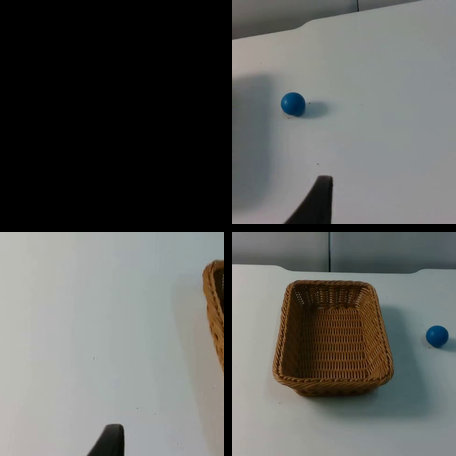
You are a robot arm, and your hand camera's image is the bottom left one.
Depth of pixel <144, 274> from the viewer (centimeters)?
Approx. 54.0 cm
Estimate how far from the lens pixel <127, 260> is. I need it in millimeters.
Approx. 551 mm
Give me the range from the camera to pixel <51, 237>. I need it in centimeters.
Approx. 55.7 cm
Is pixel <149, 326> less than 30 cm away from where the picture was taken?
No
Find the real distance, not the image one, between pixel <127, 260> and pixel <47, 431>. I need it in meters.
Approx. 0.290 m
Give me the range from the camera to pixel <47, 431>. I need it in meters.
Approx. 0.401 m
